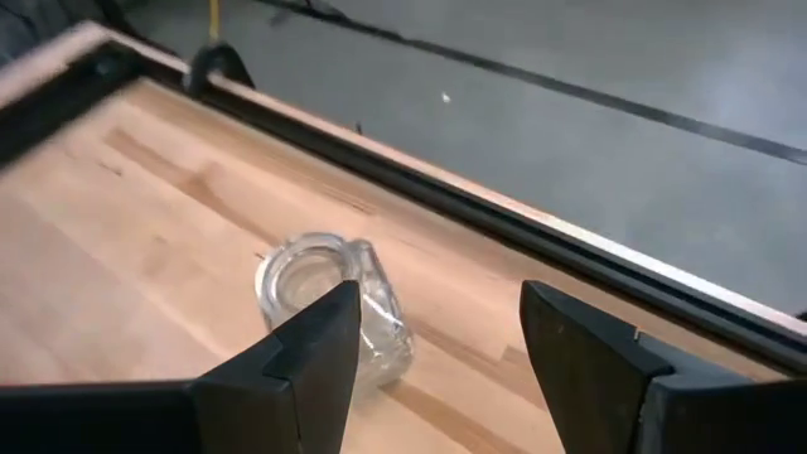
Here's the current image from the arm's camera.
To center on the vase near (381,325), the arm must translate left.
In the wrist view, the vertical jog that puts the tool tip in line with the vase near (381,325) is 6 cm down.
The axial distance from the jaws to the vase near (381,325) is 7 cm.
